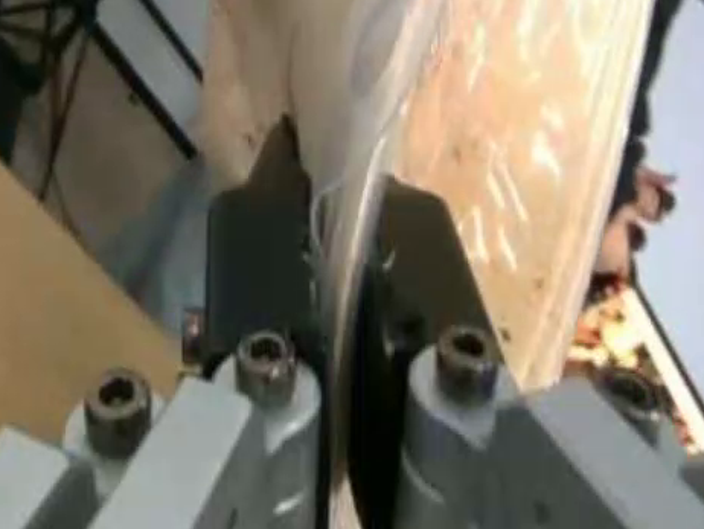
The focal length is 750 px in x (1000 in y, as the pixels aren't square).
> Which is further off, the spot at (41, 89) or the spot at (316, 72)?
The spot at (41, 89), by depth.
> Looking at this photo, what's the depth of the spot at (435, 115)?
About 18 centimetres.
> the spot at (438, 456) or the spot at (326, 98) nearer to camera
The spot at (438, 456).
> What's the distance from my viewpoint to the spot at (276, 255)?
12 centimetres or so.
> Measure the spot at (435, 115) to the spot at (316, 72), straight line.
Roughly 6 centimetres in a straight line.
